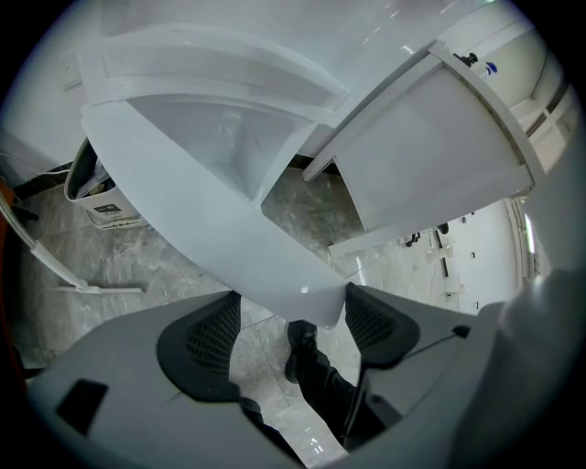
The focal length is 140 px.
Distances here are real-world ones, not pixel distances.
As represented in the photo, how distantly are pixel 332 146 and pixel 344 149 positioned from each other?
0.054 m

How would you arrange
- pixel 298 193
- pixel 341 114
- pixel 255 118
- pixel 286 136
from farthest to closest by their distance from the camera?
pixel 298 193 > pixel 255 118 > pixel 286 136 > pixel 341 114

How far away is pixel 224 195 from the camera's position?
62mm

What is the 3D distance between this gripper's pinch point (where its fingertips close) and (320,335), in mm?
527

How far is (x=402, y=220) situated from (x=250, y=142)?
50.8cm

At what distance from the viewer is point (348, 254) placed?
2.285 ft

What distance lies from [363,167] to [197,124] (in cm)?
54.7

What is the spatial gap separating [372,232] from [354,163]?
277 mm

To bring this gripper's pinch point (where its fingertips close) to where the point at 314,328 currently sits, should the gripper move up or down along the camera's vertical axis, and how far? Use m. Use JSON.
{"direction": "down", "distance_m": 0.283}

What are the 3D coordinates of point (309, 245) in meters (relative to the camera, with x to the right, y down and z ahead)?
(0.064, 0.066, 0.581)

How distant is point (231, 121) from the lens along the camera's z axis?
29.0 cm

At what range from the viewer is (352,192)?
52.6 centimetres

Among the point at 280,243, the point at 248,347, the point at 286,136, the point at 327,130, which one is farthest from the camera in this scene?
the point at 327,130

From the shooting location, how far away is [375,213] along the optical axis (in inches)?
17.97

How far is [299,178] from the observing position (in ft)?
2.252

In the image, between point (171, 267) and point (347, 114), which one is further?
point (171, 267)

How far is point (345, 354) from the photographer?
496mm

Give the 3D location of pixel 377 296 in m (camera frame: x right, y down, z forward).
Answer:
(0.044, 0.035, 0.062)

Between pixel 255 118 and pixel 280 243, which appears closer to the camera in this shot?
pixel 280 243

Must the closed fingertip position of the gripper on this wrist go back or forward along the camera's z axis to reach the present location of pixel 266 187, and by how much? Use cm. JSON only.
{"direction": "forward", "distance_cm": 25.7}

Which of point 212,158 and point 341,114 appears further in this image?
point 212,158

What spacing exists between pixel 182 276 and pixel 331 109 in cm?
50.2

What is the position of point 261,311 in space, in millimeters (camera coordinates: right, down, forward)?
(-106, 264, 403)

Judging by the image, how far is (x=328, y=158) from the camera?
0.567 m

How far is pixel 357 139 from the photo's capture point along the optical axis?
1.486 ft

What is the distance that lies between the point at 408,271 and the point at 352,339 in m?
1.053

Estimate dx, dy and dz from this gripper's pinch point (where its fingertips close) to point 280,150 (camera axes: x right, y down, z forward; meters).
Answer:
(-0.034, -0.212, 0.140)
